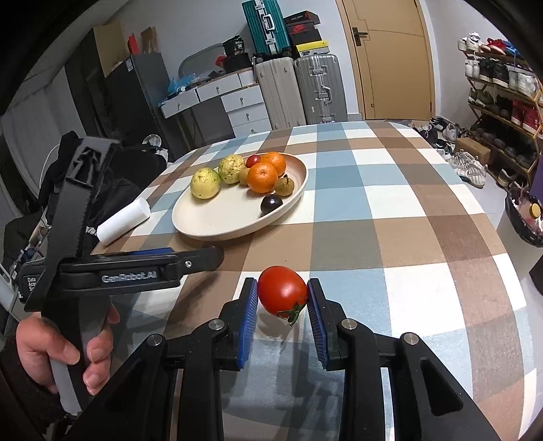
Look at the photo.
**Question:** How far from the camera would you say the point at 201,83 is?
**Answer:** I'd say 1.531 m.

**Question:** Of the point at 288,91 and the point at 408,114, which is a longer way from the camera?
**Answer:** The point at 408,114.

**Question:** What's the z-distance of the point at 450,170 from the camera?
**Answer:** The camera is 0.253 m from the point at 450,170.

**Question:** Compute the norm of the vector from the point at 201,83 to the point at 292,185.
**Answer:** roughly 2.046 m

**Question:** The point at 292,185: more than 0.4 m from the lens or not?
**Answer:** No

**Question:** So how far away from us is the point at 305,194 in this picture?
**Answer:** Depth: 0.283 m.

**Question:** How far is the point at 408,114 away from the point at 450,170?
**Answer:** 2.849 m

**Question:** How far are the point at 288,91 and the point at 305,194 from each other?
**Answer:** Best guess: 1.701 m.

